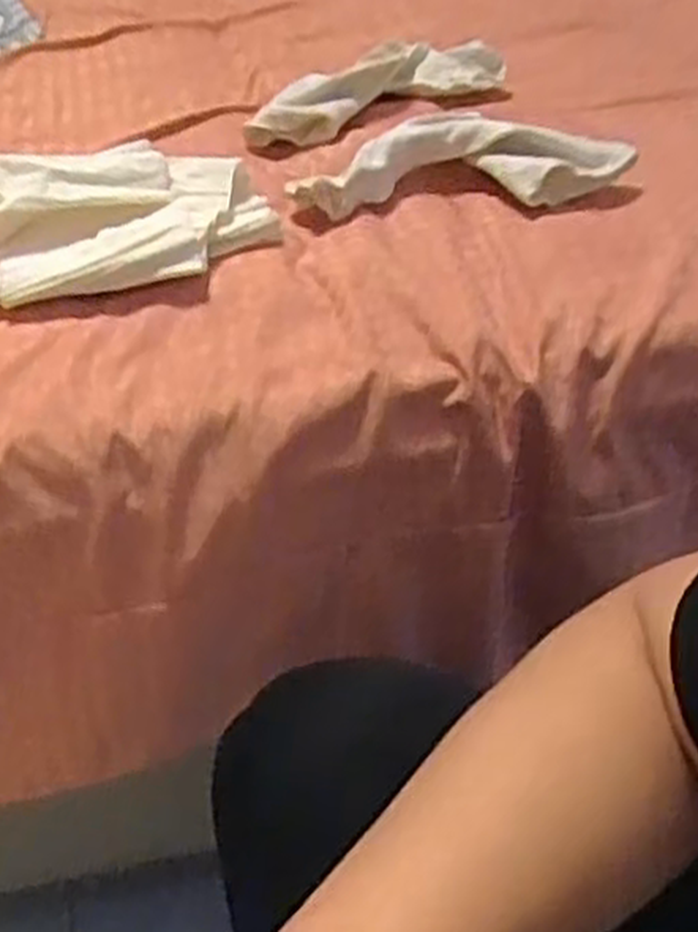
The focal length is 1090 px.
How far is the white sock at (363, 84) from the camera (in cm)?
72.0
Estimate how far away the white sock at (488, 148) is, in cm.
61.9
